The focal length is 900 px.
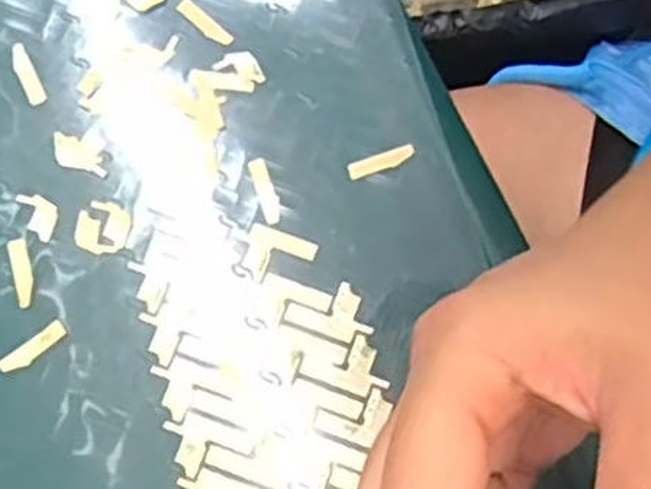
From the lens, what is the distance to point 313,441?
0.904ft

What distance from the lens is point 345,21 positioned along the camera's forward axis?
0.968 feet

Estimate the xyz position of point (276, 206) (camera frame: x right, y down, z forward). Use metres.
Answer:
(-0.015, -0.013, 0.289)

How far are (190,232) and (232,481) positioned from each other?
0.076 meters

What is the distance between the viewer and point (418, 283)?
0.281 meters

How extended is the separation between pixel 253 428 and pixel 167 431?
0.025 metres

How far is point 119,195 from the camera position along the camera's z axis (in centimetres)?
29.2

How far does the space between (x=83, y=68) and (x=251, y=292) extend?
9.4cm

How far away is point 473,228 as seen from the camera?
0.282 metres

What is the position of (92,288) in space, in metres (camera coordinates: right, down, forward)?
(-0.072, 0.013, 0.286)

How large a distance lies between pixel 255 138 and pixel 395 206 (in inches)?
2.01

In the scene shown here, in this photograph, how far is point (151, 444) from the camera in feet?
0.908

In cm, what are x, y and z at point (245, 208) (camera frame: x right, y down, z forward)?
(-2.5, -1.2, 29.0)

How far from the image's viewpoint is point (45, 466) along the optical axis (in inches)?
10.92

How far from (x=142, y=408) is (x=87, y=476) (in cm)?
2.4

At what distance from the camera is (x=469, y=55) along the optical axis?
1.502 feet

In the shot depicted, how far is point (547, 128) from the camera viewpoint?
1.308 feet

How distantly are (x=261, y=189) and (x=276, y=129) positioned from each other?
0.067 ft
